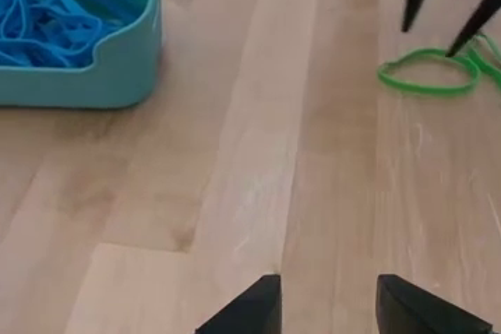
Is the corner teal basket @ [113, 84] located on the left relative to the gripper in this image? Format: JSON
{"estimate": true}
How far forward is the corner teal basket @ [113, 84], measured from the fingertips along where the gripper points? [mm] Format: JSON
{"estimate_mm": 167}
